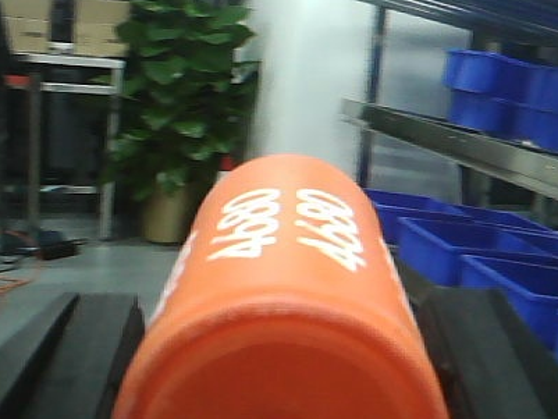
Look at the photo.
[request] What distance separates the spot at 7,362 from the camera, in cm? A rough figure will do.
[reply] About 9 cm.
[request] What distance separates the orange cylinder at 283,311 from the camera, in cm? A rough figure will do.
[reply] About 8 cm.
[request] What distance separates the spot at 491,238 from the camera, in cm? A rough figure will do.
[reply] About 304 cm.
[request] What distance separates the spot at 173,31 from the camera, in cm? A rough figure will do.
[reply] About 355 cm.
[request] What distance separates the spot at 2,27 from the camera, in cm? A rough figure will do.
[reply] About 266 cm.
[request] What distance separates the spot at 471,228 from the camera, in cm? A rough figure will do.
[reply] About 302 cm.
